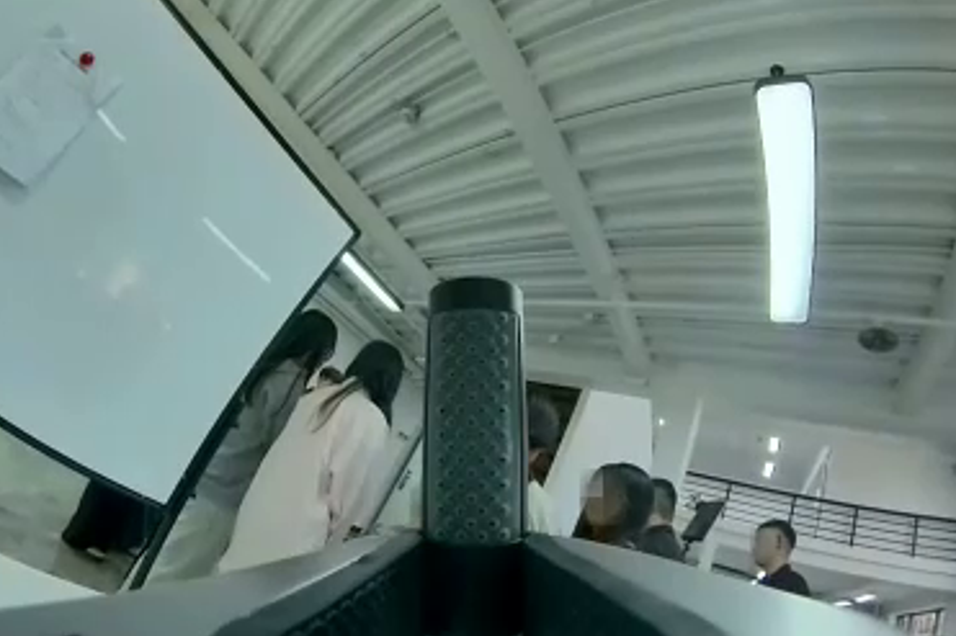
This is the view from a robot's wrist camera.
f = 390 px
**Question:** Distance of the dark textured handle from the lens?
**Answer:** 9.7 cm.

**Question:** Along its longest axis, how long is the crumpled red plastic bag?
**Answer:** No crumpled red plastic bag in view.

